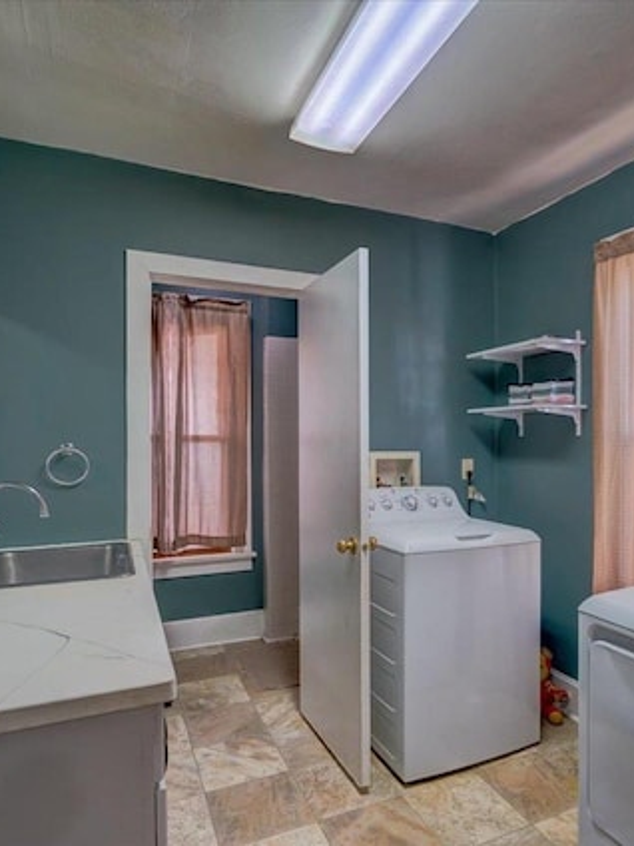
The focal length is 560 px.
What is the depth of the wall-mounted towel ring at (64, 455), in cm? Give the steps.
Endpoints: (43, 465), (90, 465)
Physical span ≈ 19.5 cm
Span in the image = 90 - 43 = 47 px
Distance = focal length * physical span / span in the image = 560 * 19.5 / 47 = 232.3 cm
